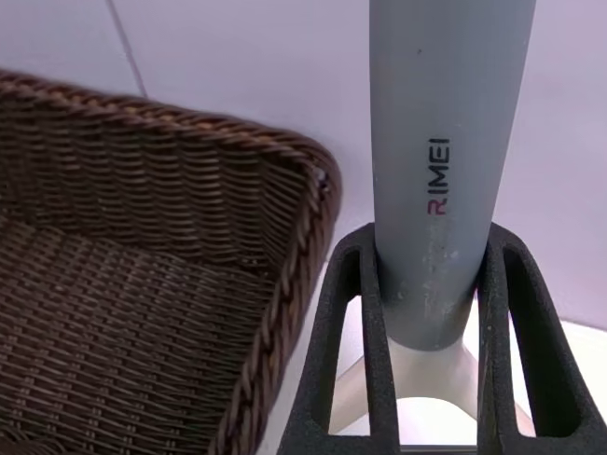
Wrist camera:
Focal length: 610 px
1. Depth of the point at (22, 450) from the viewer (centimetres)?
29.2
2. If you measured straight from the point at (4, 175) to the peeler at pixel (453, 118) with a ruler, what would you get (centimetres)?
35.2
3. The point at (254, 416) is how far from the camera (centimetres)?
22.3
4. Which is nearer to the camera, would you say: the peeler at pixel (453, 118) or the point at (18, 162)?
peeler at pixel (453, 118)
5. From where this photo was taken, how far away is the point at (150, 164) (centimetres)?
34.1
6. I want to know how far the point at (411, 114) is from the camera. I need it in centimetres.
11.1
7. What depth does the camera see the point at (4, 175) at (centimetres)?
39.2
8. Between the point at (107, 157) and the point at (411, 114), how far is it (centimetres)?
27.0
